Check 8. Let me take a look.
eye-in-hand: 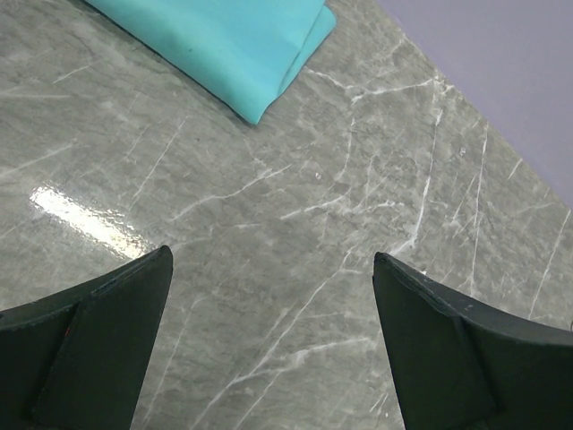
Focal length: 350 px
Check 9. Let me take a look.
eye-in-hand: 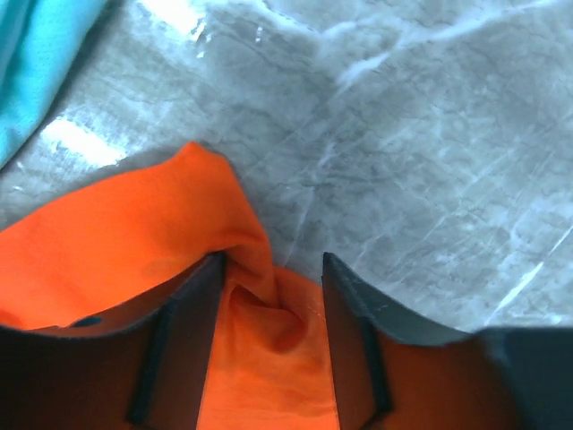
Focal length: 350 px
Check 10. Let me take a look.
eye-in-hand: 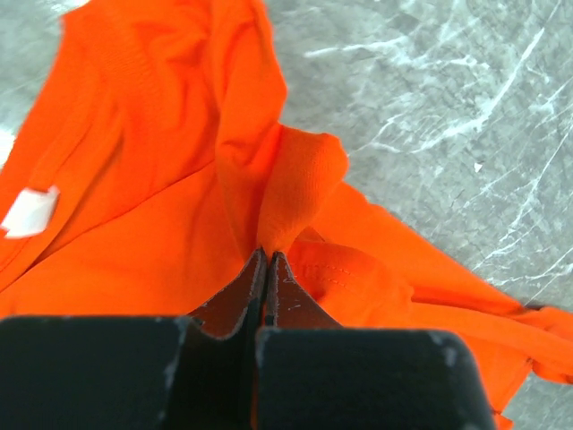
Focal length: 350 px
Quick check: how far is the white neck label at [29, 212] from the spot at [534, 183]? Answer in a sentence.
Going straight from the white neck label at [29, 212] to the spot at [534, 183] covers 43.3 cm.
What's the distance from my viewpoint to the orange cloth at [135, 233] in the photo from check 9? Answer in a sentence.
The z-distance from the camera to the orange cloth at [135, 233] in the photo from check 9 is 13.7 cm.
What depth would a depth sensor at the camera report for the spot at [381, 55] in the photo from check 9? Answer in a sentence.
By my estimate, the spot at [381, 55] in the photo from check 9 is 12.7 cm from the camera.
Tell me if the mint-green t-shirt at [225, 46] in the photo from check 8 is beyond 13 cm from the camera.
yes
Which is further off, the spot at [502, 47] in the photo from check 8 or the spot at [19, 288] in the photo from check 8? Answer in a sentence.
Of the pair the spot at [502, 47] in the photo from check 8 and the spot at [19, 288] in the photo from check 8, the one farther out is the spot at [502, 47] in the photo from check 8.
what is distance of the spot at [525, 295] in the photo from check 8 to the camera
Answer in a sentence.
The spot at [525, 295] in the photo from check 8 lies at roughly 50.3 cm from the camera.
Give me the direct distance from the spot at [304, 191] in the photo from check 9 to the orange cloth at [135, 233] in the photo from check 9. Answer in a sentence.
Measured point to point, the spot at [304, 191] in the photo from check 9 and the orange cloth at [135, 233] in the photo from check 9 are 7.0 cm apart.
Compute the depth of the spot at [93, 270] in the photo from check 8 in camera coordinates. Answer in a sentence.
From the lens, the spot at [93, 270] in the photo from check 8 is about 26.0 cm away.
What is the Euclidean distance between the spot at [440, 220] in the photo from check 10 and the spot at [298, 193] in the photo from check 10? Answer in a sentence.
The distance separating the spot at [440, 220] in the photo from check 10 and the spot at [298, 193] in the photo from check 10 is roughly 21.0 cm.
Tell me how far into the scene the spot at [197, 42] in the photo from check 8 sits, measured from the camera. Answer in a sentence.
The distance from the camera to the spot at [197, 42] in the photo from check 8 comes out to 28.8 cm.
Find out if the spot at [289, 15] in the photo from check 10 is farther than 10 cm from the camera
yes
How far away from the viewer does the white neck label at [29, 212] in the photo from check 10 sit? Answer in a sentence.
The camera depth at the white neck label at [29, 212] in the photo from check 10 is 18.5 cm.
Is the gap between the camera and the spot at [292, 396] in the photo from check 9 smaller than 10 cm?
no
